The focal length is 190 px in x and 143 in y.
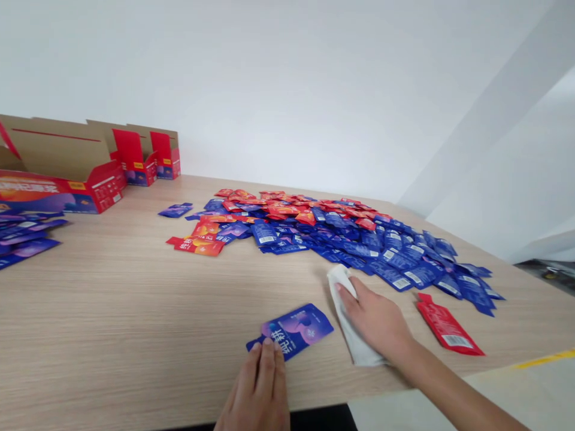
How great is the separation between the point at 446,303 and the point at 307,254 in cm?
33.4

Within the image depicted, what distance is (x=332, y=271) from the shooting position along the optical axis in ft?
1.225

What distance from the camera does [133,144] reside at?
64.3 centimetres

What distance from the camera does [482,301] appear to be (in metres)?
0.473

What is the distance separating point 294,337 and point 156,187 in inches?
34.15

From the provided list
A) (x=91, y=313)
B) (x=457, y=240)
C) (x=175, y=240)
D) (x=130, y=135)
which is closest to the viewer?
(x=91, y=313)

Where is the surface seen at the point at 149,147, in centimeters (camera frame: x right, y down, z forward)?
(-60.6, -39.5, 78.4)

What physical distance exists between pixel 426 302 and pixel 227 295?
1.392ft

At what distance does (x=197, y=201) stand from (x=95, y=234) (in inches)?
13.23

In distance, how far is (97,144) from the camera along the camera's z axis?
52.3 cm

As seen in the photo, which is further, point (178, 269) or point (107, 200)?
point (107, 200)

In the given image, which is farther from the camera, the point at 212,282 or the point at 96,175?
the point at 96,175

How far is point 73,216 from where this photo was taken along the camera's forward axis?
47.9cm

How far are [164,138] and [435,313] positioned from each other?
114.8 centimetres

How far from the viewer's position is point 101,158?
0.535m

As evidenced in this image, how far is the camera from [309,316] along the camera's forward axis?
0.322 meters

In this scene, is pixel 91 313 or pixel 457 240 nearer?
pixel 91 313

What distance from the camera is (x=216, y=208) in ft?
2.179

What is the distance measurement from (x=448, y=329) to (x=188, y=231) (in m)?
0.632

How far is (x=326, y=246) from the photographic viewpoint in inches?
21.47

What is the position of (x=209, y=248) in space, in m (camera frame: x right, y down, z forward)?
(-0.191, 0.107, 0.444)

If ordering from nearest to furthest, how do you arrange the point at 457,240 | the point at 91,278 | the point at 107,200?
1. the point at 91,278
2. the point at 107,200
3. the point at 457,240

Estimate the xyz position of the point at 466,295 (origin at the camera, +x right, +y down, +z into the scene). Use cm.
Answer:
(43.5, 26.2, 48.2)
